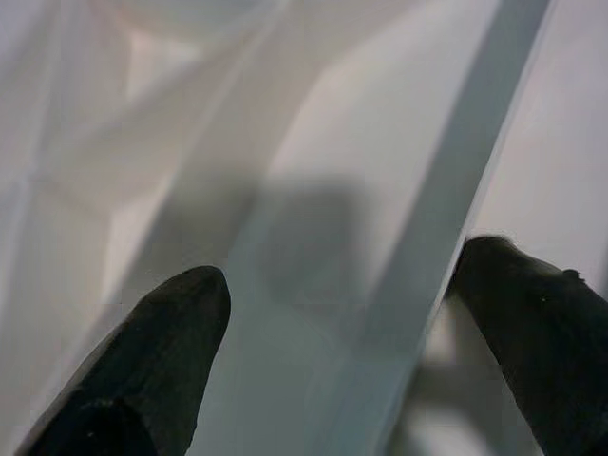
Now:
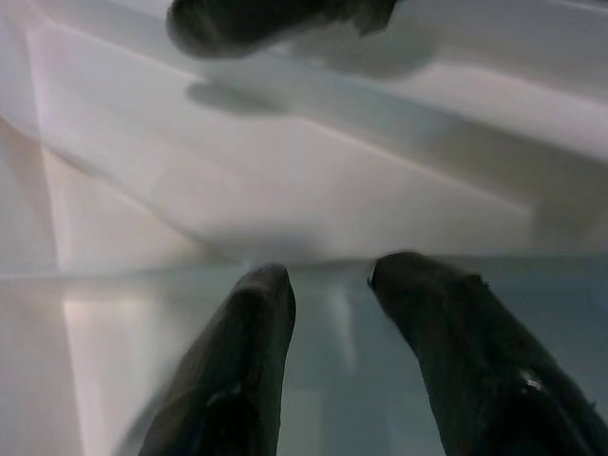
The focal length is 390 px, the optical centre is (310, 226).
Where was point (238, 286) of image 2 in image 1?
on the gripper
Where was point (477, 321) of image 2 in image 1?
on the gripper
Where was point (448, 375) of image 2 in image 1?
on the gripper
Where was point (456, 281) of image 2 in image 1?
on the gripper
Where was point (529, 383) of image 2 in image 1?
on the gripper
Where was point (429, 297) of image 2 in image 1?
on the gripper
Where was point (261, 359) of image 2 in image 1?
on the gripper
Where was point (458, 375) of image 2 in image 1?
on the gripper
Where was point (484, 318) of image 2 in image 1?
on the gripper
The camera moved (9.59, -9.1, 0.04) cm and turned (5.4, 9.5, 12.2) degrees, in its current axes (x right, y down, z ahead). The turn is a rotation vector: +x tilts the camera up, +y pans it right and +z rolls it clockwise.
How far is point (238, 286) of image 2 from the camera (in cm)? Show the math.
Same point in image 1: it moves with the camera, so can't triangulate
Depth ≈ 8.3 cm
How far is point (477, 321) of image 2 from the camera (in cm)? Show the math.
Same point in image 1: it moves with the camera, so can't triangulate
Depth ≈ 6.5 cm
